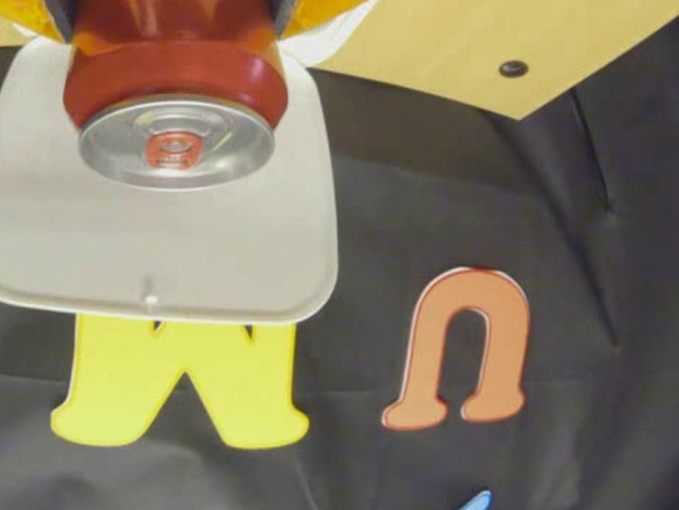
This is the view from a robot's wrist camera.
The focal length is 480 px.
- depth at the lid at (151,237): 8.3 inches.
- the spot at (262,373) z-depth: 24.3 inches.
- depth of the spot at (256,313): 8.8 inches.
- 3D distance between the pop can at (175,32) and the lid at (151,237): 5.6 inches.
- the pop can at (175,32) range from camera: 3.5 inches.
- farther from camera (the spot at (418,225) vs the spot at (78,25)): The spot at (418,225).
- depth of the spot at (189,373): 22.5 inches.
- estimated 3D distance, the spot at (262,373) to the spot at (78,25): 22.8 inches.
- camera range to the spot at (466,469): 30.4 inches.
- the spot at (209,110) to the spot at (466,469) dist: 34.7 inches.
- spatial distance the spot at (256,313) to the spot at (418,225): 22.0 inches.
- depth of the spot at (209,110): 3.9 inches.
